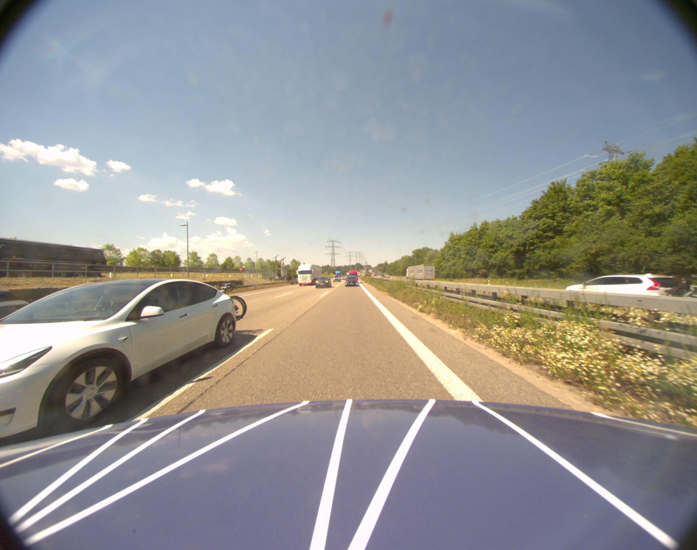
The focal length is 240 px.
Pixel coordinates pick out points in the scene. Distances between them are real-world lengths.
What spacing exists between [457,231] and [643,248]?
48.4m

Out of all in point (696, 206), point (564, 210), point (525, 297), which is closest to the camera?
point (525, 297)

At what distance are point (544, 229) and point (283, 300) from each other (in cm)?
3800

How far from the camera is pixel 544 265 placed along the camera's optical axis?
35110 millimetres

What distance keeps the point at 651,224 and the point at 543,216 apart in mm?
12604

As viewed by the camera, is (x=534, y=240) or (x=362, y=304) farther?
(x=534, y=240)

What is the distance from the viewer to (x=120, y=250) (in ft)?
242

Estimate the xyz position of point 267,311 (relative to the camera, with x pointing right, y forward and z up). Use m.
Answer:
(-4.14, 12.36, -1.69)

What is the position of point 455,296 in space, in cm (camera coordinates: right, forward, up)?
(464, 1071, -82)

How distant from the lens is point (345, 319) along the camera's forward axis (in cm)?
945

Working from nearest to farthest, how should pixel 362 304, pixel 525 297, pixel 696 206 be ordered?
pixel 525 297
pixel 362 304
pixel 696 206

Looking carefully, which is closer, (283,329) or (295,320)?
(283,329)

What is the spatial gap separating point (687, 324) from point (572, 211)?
155ft

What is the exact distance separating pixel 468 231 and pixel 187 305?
64942mm

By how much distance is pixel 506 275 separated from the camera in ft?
139

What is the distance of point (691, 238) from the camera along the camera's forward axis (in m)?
19.1

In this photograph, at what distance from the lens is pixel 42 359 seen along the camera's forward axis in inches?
98.7

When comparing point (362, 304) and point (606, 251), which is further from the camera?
point (606, 251)

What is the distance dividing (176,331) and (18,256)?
1033 inches

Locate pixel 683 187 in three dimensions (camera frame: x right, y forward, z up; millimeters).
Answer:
(30411, 22275, 8182)

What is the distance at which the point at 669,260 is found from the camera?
20.2 m

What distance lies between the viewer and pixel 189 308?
15.0 ft

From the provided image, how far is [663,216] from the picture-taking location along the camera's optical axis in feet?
76.6
